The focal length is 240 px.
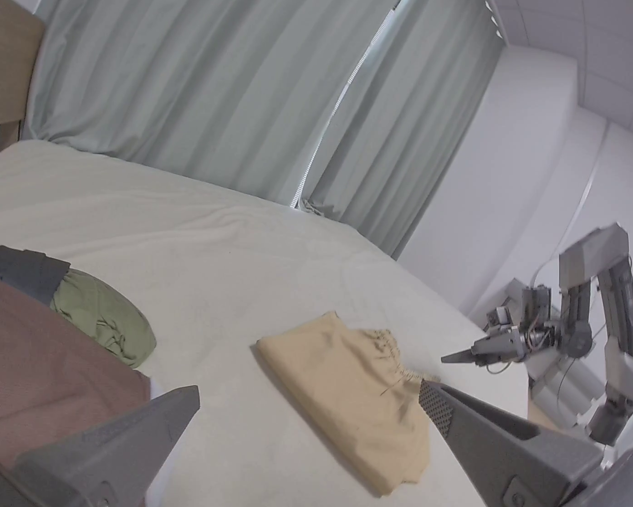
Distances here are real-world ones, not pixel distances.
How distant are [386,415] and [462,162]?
240.1cm

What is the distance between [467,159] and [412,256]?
1.077 metres

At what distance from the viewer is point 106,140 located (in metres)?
0.714

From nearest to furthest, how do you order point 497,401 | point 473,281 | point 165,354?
point 165,354 → point 497,401 → point 473,281

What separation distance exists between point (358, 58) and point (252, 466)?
5.415 ft

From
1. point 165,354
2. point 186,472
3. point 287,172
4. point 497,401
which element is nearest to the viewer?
point 186,472

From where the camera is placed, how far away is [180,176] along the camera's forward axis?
0.957m

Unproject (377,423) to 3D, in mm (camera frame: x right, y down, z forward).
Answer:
(79, 211, 248)

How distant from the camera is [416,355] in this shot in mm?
502

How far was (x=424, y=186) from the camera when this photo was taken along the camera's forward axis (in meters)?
1.986

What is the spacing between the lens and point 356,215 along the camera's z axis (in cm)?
185.7

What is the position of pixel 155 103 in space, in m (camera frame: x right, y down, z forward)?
(-0.654, -0.636, 0.766)

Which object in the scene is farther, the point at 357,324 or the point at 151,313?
the point at 357,324

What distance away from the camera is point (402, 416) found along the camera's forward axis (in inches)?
10.88

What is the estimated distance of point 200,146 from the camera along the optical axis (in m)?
0.996

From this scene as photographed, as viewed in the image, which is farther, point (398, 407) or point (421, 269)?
point (421, 269)

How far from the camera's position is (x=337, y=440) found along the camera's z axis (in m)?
0.225

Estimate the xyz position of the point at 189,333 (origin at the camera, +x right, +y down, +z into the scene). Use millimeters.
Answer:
(-171, 106, 282)

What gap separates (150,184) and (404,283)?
1106 mm

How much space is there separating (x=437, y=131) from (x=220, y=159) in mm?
1707

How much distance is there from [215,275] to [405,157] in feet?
5.846

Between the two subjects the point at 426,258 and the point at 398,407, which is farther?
the point at 426,258

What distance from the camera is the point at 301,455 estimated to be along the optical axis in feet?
0.669
